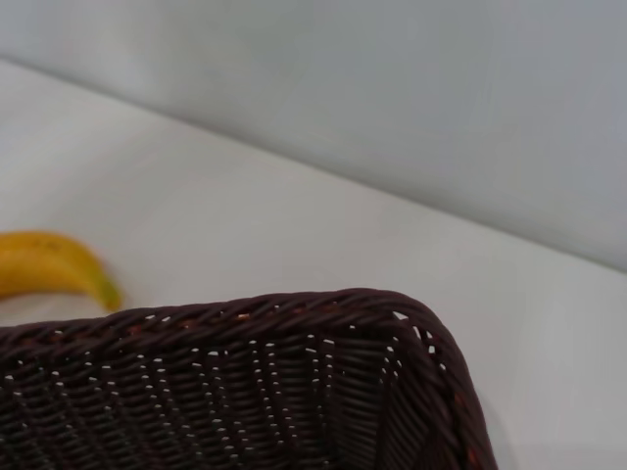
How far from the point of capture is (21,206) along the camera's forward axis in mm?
445

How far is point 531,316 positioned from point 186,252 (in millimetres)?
224

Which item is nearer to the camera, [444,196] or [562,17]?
[562,17]

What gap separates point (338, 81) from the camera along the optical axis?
37.8cm

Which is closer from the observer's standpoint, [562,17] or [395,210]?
[562,17]

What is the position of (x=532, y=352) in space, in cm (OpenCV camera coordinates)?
(12.0, 6.6, 33.7)

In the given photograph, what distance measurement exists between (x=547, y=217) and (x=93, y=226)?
0.309m

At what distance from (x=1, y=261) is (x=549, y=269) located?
0.344 metres

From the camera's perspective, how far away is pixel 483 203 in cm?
39.3

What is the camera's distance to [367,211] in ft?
1.378

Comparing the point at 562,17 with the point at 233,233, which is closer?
the point at 562,17

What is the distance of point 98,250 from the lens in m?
0.409

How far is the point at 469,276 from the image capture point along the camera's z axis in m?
0.374

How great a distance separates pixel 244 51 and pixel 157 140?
13.0 cm

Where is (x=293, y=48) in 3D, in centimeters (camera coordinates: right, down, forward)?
(-1.7, -11.9, 37.6)

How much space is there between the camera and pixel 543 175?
358mm

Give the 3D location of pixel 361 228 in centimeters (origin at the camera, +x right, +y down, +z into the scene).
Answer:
(2.9, -0.5, 40.8)

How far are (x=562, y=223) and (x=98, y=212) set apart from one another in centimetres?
32.0

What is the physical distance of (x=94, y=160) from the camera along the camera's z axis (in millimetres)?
478

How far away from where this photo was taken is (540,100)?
1.063 feet

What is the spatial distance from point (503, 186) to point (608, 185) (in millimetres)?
60
